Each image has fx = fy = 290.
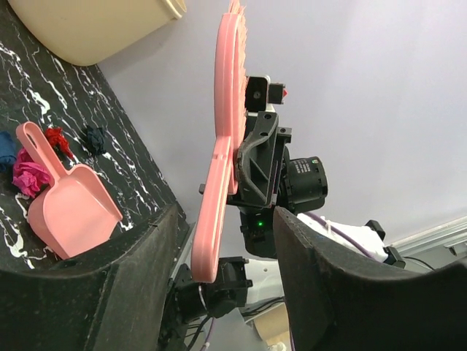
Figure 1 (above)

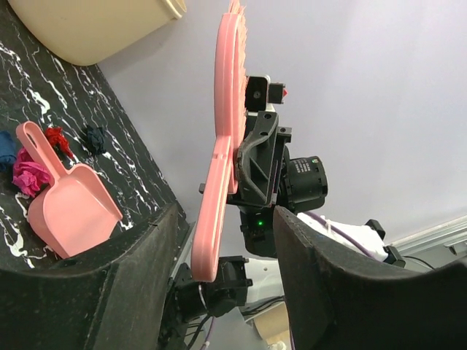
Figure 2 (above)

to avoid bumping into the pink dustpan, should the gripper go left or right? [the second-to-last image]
Right
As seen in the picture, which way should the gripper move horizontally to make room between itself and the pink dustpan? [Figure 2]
Right
